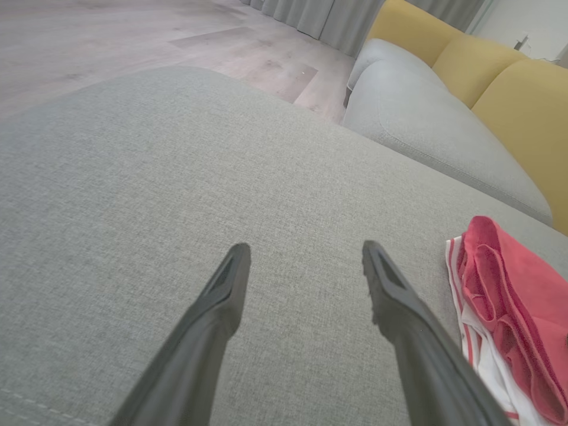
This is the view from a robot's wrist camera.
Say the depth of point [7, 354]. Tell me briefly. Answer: Looks like 0.4ft.
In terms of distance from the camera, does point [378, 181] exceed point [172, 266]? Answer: yep
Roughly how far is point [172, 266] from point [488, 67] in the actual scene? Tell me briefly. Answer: About 6.4ft.
